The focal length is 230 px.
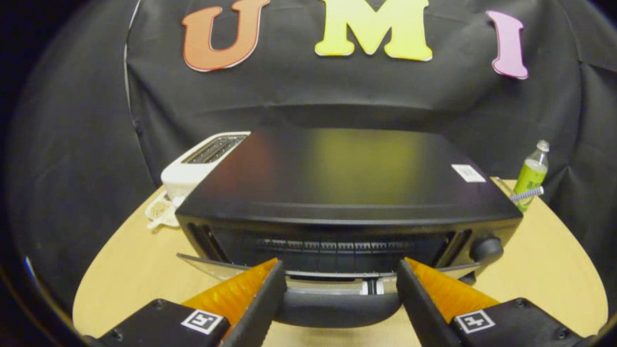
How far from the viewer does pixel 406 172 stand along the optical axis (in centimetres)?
21.3

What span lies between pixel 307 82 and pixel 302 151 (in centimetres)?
40.8

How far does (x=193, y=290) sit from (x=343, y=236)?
0.288m

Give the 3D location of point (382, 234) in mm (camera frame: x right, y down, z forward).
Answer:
(52, 51, 150)

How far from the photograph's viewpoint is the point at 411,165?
0.744 feet

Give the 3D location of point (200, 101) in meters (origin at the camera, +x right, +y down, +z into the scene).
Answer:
(-0.353, -0.261, 0.626)

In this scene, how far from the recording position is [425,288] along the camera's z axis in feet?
0.303

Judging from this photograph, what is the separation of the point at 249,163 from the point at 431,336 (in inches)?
9.53

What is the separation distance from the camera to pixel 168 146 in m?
0.700

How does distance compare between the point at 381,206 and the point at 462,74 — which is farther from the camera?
the point at 462,74

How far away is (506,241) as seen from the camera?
0.139 meters

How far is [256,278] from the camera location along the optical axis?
120mm

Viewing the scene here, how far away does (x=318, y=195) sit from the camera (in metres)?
0.185

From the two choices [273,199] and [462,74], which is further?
[462,74]

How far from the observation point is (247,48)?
0.551 m

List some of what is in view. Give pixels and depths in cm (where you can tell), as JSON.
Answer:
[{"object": "door handle", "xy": [337, 308]}, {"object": "toaster oven", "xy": [343, 204], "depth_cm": 17.2}]

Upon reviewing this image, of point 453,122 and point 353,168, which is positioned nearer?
point 353,168

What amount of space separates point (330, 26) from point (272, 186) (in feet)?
1.925
